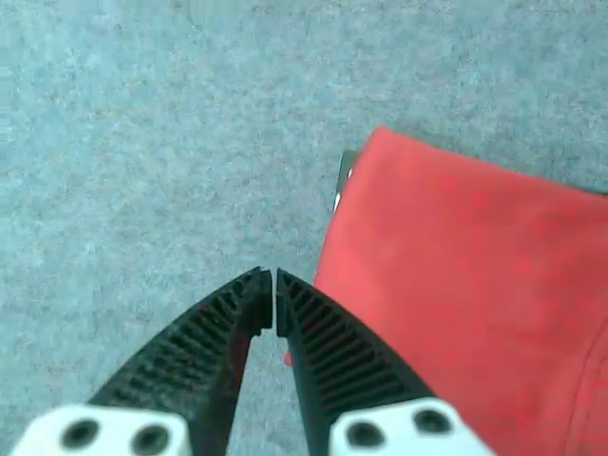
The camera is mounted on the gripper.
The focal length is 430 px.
(1) How far is the red shirt at (x=465, y=286) from me, looking through this camera? Give it in meters. Answer in JSON.
Solution: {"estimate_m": 0.232}
(2) What distance separates pixel (x=380, y=20) from the camera? Give it in meters. Answer in JSON.
Solution: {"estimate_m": 0.312}
(3) What's nearer the camera in this picture, pixel (x=295, y=436) or pixel (x=357, y=300)? Answer in JSON.
Solution: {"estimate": "pixel (x=357, y=300)"}
